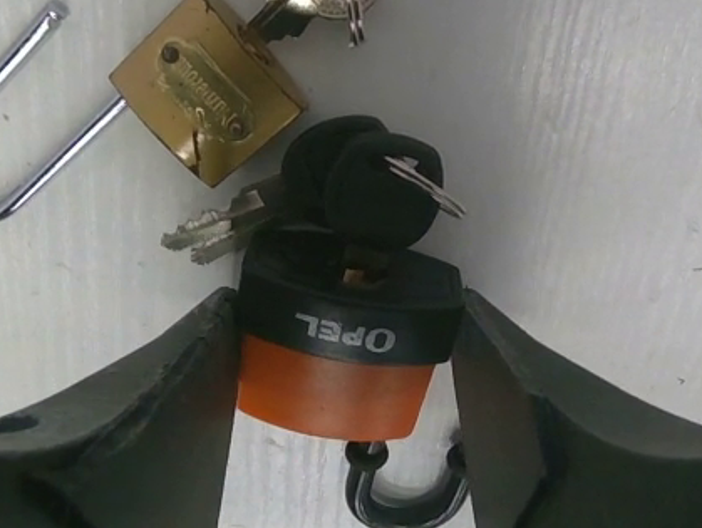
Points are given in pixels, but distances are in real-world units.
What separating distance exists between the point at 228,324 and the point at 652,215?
0.092 m

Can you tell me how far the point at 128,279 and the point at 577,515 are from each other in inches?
4.74

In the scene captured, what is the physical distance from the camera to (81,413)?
0.079m

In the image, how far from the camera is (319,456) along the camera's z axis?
0.582 feet

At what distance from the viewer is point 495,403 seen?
0.098 m

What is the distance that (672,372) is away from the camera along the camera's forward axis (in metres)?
0.158

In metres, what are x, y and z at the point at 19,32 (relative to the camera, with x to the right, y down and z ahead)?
(-0.068, -0.047, 0.130)

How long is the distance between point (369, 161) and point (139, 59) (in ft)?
0.156

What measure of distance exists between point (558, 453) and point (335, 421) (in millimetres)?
77

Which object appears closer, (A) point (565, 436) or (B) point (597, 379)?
(A) point (565, 436)

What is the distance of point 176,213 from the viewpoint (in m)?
0.147

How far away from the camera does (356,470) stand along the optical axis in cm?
17.0

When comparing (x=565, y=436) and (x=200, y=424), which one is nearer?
(x=565, y=436)

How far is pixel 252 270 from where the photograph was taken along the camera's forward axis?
12.9 cm

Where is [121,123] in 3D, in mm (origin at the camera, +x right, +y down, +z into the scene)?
(-49, -30, 137)

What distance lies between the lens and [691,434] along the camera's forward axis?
74mm

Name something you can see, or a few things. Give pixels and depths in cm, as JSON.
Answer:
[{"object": "small brass padlock", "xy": [210, 103], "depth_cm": 12.1}]

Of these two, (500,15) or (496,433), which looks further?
(500,15)
